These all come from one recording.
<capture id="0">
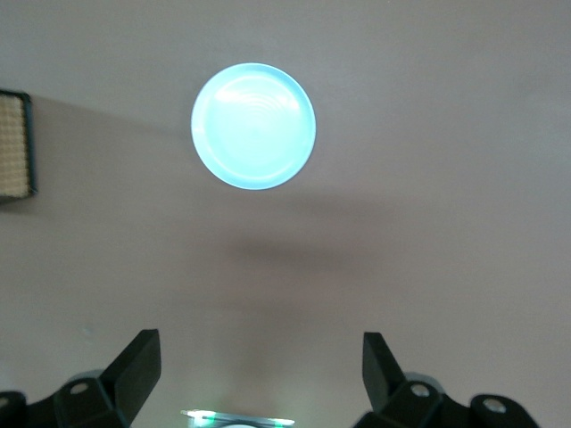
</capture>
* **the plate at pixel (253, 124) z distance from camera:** 52.9 centimetres.
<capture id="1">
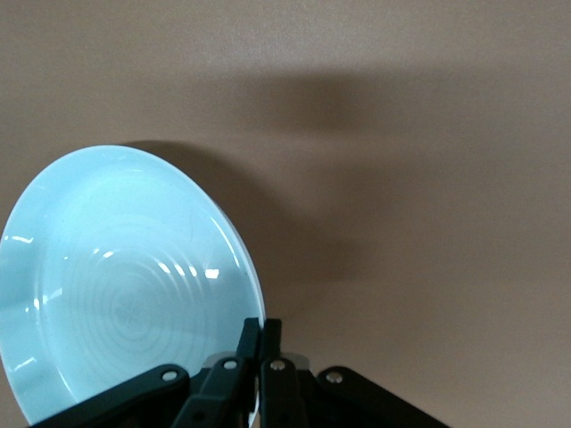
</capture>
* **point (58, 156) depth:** 21.1 centimetres.
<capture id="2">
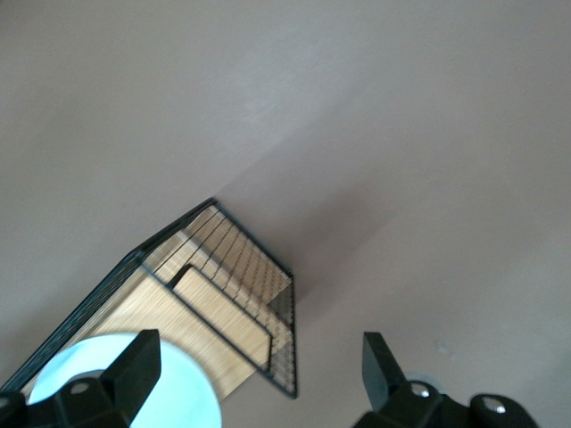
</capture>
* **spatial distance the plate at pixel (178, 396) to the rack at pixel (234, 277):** 13.8 centimetres.
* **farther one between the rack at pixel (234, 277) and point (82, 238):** Point (82, 238).
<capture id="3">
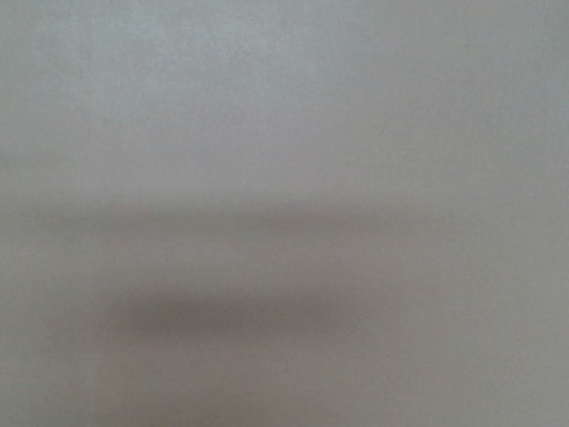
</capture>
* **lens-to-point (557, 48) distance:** 58.3 centimetres.
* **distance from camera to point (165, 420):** 59.5 centimetres.
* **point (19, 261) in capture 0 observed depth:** 58.6 centimetres.
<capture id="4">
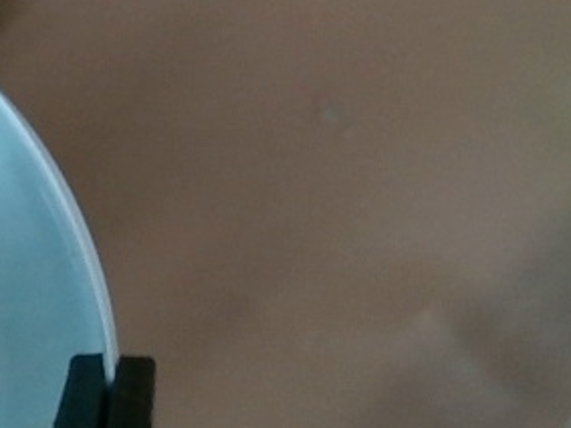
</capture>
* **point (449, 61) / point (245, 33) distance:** 16.3 centimetres.
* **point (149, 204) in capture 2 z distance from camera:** 46.7 centimetres.
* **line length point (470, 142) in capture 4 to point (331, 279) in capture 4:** 15.3 centimetres.
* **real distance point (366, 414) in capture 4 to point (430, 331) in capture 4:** 9.1 centimetres.
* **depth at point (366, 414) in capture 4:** 70.8 centimetres.
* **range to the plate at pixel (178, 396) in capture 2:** 34.5 centimetres.
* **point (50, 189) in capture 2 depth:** 46.1 centimetres.
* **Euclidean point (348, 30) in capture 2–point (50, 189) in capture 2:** 44.0 centimetres.
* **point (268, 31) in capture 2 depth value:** 42.2 centimetres.
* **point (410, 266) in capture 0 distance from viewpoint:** 58.9 centimetres.
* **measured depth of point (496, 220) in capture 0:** 56.9 centimetres.
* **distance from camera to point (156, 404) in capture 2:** 34.7 centimetres.
